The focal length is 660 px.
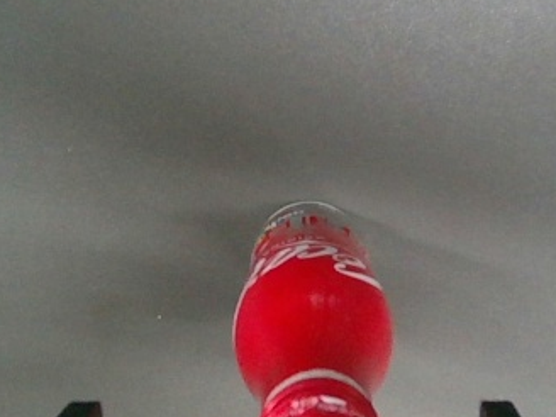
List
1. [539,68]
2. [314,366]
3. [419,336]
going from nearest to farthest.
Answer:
1. [314,366]
2. [539,68]
3. [419,336]

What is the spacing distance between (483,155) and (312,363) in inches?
6.63

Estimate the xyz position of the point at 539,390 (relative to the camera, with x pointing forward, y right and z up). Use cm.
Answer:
(32.2, 13.2, -9.2)

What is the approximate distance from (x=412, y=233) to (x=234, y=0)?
0.444 ft

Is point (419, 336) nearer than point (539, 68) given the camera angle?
No

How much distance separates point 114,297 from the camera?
31.8 centimetres

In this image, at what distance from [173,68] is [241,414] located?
0.170 m

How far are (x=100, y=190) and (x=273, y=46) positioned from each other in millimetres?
104

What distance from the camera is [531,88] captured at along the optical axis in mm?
296

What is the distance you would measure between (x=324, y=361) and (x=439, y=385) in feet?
0.553

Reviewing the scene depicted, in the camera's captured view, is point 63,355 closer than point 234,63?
No

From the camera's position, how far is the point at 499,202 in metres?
0.306

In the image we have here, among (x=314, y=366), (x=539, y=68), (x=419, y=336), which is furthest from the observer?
(x=419, y=336)

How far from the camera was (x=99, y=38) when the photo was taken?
0.297m

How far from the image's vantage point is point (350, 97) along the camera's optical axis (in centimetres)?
29.9

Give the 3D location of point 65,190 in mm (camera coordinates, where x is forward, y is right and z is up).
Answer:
(309, -98, 8)

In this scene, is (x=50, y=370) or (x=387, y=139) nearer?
(x=387, y=139)

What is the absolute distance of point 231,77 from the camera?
299mm

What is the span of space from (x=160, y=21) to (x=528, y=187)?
188 millimetres

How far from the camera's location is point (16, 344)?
1.059 feet

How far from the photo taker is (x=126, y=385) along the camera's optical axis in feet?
1.068

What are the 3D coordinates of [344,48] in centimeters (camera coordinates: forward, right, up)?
(29.5, 3.1, 7.3)

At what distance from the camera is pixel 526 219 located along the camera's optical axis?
30.7 cm
